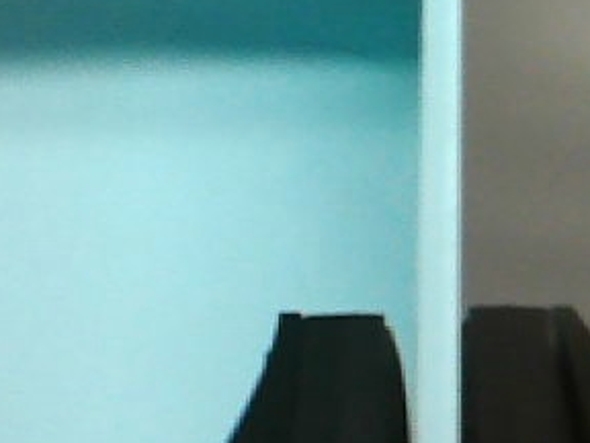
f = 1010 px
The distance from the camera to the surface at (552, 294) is 1.3 m.
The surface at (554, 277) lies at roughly 1.3 m from the camera.
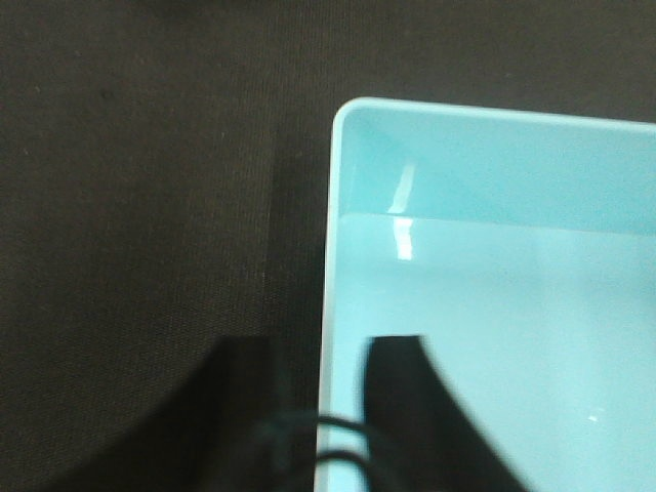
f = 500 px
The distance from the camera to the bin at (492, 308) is 0.3 m.
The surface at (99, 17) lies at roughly 0.4 m from the camera.
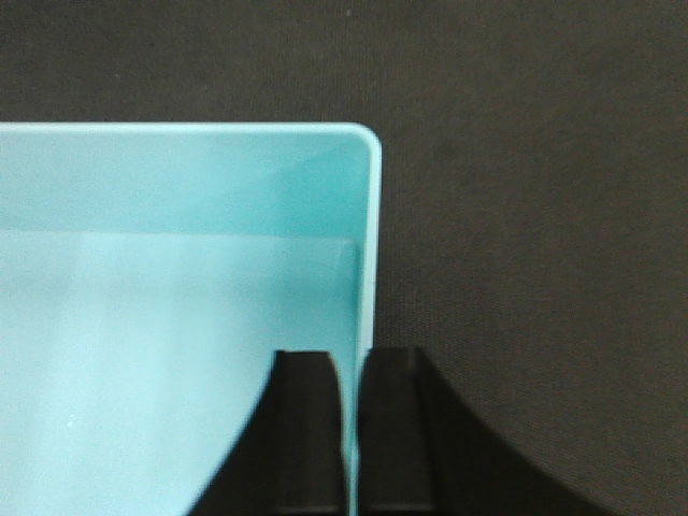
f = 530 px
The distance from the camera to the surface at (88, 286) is 0.3 m.
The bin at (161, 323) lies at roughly 0.3 m from the camera.
